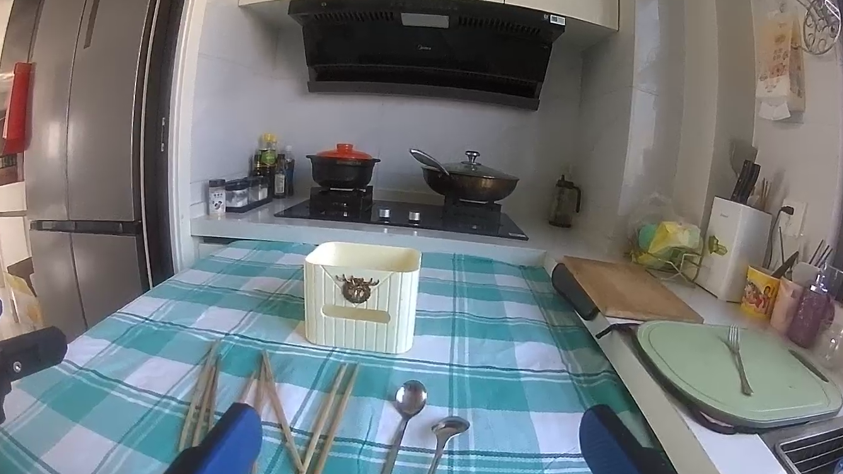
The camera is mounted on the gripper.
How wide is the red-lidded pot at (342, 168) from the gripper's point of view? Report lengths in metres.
0.207 metres
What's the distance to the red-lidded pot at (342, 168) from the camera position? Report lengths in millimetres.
1180 millimetres
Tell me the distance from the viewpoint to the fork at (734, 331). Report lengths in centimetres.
49.0 centimetres
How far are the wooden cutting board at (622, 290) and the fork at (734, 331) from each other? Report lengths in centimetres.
23.8 centimetres
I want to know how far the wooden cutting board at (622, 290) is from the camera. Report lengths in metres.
0.665 metres
